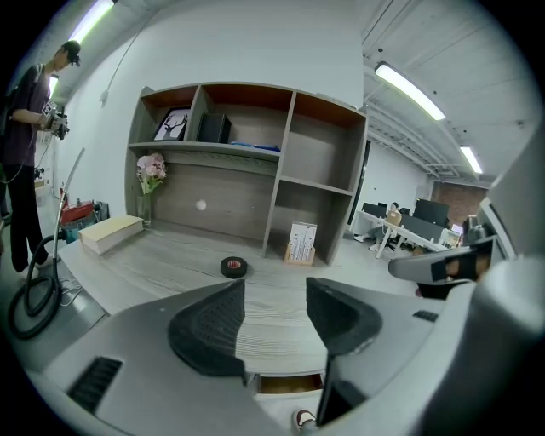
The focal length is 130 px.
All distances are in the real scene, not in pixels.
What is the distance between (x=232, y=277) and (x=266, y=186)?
345mm

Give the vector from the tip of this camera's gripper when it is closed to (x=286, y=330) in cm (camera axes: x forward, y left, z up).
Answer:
(8.7, -1.7, -16.3)

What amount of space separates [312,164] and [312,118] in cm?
19.0

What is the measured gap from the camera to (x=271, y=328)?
19.9 centimetres

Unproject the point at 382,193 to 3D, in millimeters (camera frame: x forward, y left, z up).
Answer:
(2912, -3016, 649)

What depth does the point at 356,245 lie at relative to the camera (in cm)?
261.8

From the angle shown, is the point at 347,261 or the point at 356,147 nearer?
the point at 356,147

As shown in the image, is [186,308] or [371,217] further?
[371,217]

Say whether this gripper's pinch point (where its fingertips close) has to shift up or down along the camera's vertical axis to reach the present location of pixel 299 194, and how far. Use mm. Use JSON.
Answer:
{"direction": "up", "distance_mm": 144}

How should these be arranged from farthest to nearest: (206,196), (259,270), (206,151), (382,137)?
(382,137), (206,196), (206,151), (259,270)

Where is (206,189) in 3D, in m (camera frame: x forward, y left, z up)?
(0.500, 0.282, 0.117)

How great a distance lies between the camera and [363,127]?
1.095 feet

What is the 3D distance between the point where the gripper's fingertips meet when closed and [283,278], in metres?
0.268

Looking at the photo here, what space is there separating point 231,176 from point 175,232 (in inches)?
12.84

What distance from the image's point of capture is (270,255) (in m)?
0.452

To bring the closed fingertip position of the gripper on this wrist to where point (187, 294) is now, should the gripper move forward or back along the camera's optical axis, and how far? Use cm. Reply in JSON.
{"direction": "back", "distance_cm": 5.4}

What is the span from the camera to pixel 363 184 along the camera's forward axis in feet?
9.560

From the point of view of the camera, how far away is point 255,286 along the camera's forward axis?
29.9 centimetres

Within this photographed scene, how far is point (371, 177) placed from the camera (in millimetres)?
2853

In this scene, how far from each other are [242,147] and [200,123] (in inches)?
8.27

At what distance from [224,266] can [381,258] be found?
10.004 ft

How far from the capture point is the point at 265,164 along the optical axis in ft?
1.503

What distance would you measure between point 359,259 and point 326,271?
2.197 metres

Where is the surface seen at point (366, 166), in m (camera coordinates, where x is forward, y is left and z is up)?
(2.803, -2.418, 1.321)

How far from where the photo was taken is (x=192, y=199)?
1.672 ft

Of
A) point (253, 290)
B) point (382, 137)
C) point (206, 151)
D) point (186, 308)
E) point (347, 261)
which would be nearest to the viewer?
point (186, 308)
